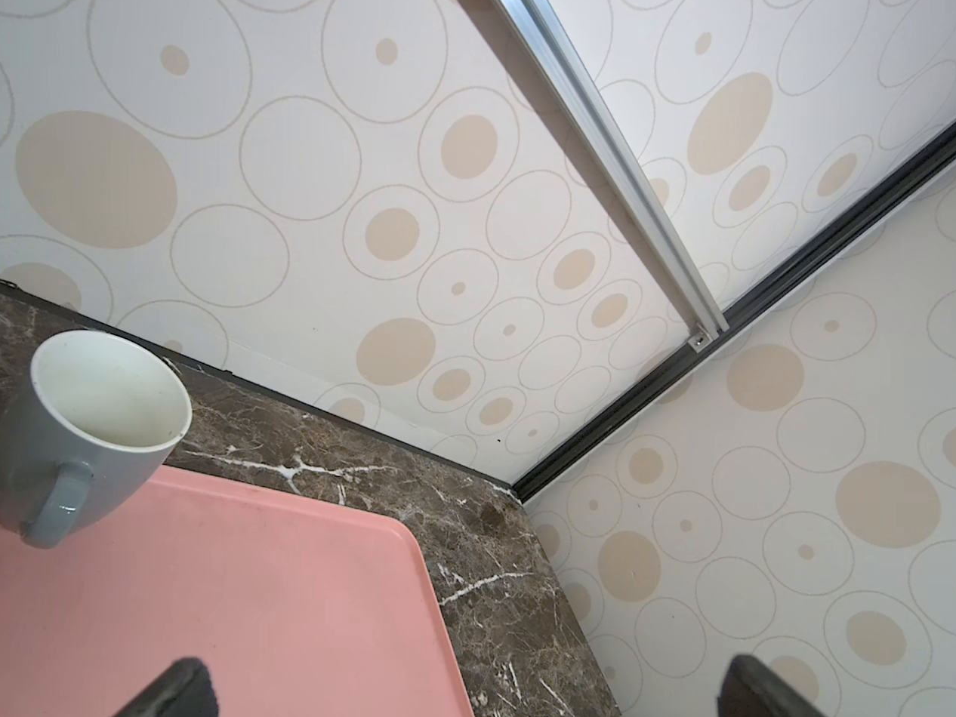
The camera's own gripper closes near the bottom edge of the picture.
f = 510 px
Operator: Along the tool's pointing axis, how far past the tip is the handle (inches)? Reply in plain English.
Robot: 5.1 inches or so.
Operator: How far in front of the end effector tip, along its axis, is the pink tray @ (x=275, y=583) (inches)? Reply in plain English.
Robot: 9.5 inches or so.
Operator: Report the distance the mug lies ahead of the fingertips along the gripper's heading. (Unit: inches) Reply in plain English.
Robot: The mug: 8.4 inches.
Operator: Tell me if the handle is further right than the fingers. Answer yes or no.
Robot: No.
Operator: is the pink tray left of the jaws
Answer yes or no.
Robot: Yes.
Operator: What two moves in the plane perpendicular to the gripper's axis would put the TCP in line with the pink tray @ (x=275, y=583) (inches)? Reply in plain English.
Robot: You'd move 5.8 inches left and 8.5 inches down.
